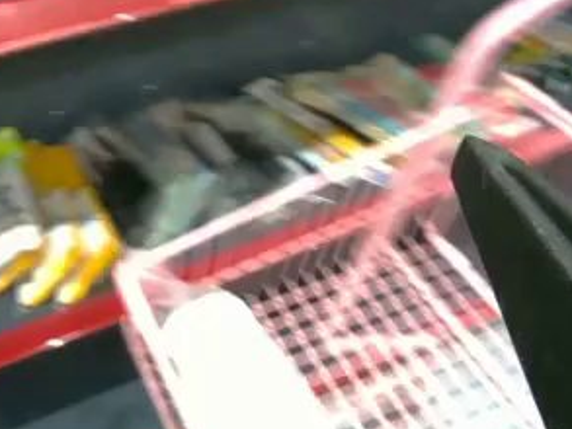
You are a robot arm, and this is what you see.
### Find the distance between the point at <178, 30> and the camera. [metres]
0.84 m

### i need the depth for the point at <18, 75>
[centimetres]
76 cm

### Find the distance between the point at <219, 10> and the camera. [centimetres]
85 cm

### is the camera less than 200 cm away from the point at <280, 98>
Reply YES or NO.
YES

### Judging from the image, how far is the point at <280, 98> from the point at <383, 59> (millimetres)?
193 mm

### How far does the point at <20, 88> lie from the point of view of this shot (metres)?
0.77 m

